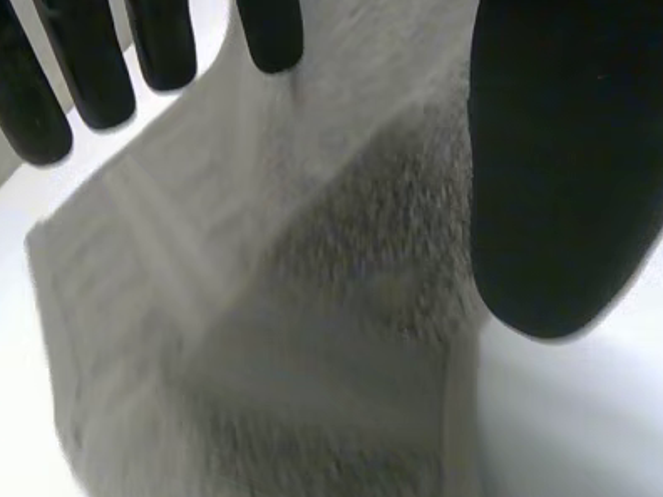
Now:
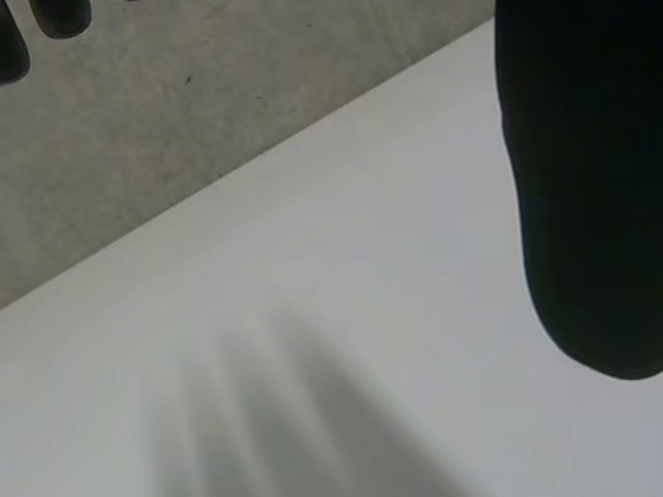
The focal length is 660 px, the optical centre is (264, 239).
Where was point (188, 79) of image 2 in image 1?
out of view
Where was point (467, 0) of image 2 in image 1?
out of view
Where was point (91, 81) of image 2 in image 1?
out of view
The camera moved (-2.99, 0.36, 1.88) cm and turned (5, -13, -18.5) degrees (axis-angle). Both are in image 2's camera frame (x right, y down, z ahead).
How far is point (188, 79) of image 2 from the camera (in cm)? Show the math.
Same point in image 1: out of view, so can't triangulate
Depth ~ 63.6 cm
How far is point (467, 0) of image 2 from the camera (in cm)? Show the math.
Same point in image 1: out of view, so can't triangulate
Depth ~ 68.0 cm
